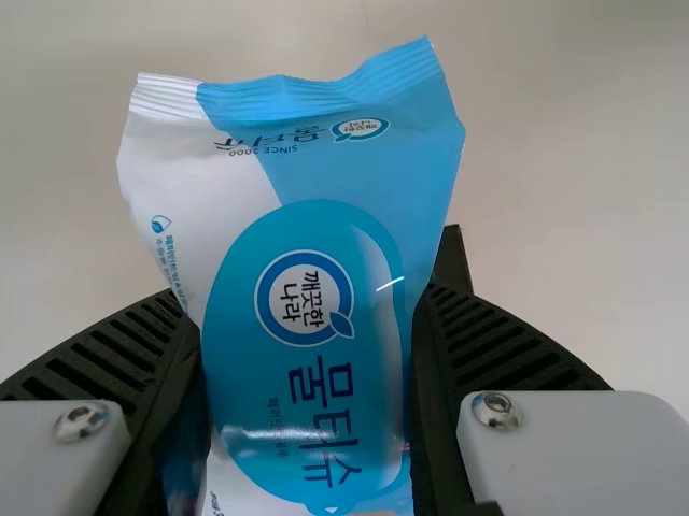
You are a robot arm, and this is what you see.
Tell me if pixel x=643, y=122 is beyond 50 cm from the camera. no
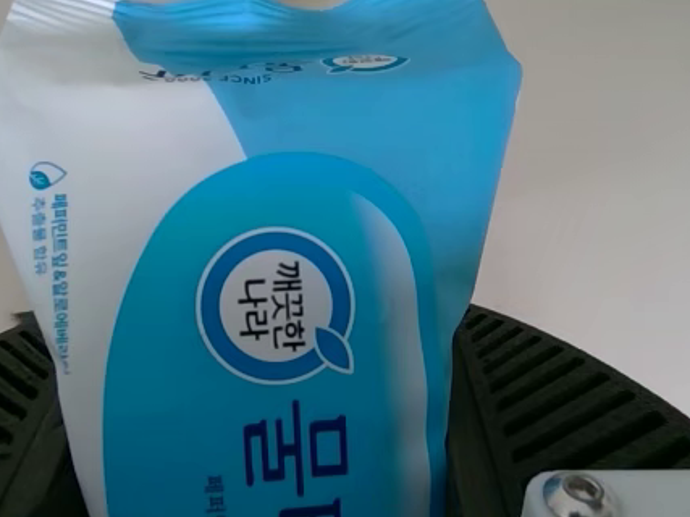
Tell me if pixel x=346, y=388 is beyond 5 cm from the camera. yes
